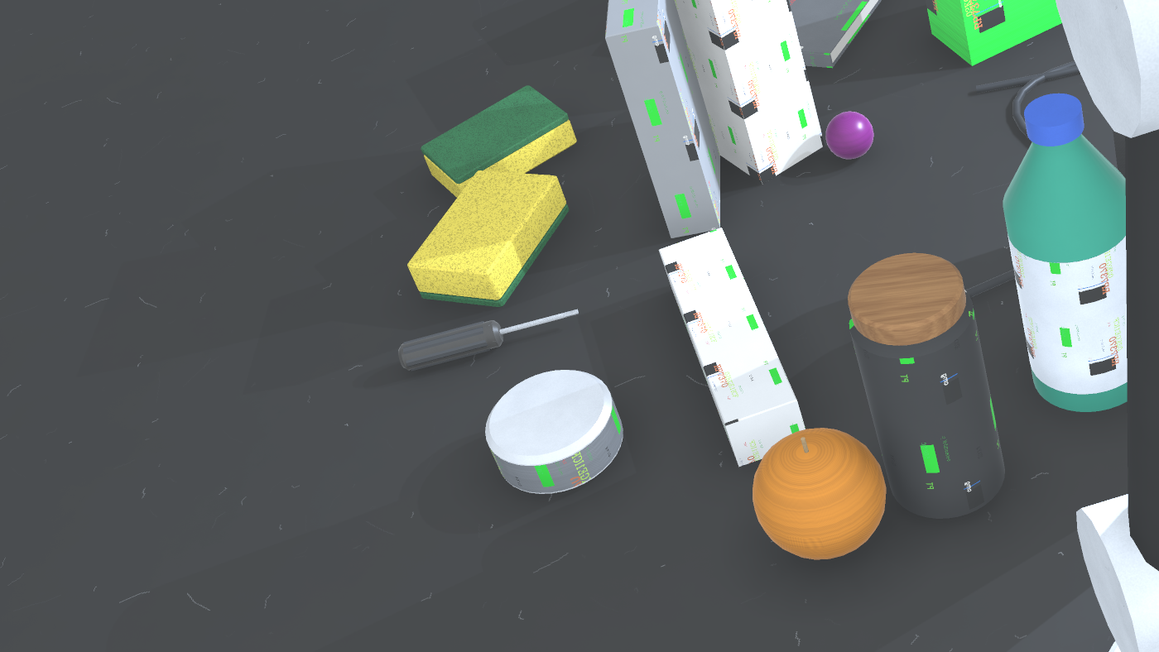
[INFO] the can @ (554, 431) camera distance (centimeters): 111.5
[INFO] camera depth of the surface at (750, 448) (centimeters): 108.6
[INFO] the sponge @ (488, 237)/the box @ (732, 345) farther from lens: sponge
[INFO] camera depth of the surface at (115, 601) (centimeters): 116.8
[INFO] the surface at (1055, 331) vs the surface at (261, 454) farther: surface at (261, 454)
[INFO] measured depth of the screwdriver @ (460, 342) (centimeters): 124.0
